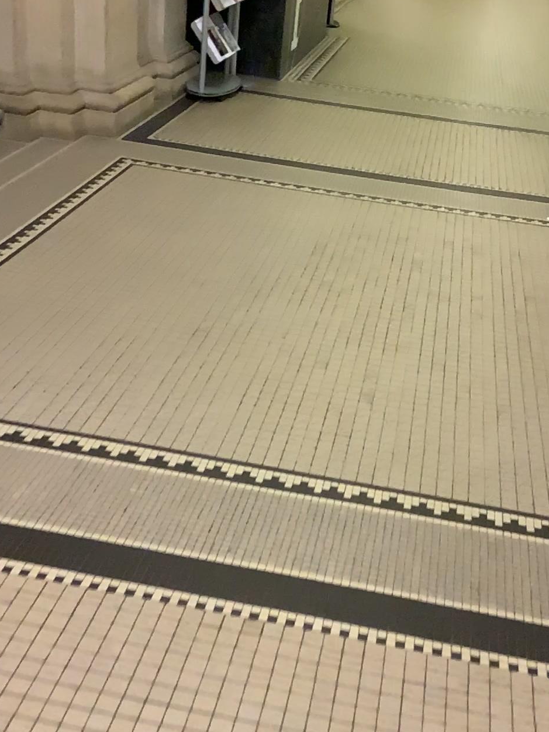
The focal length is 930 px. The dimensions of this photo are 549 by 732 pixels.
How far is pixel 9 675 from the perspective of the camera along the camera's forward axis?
1844 millimetres

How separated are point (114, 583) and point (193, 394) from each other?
865 millimetres

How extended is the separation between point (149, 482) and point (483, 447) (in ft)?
3.23

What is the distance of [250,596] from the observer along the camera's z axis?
2100mm

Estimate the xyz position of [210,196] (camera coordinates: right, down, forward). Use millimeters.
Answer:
(-309, -824, 4539)

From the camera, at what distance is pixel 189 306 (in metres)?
3.42

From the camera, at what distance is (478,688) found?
1.90 meters

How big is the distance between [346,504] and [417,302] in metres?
1.39

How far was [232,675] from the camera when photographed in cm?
189

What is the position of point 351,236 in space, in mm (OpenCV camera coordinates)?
(354, -594, 4247)

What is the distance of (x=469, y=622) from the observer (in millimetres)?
2065

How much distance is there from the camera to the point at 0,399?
8.97 ft

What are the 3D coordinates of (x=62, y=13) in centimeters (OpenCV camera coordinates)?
(-113, -189, 498)

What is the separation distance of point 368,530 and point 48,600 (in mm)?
796

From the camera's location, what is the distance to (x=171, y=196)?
176 inches

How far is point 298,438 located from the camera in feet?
8.83
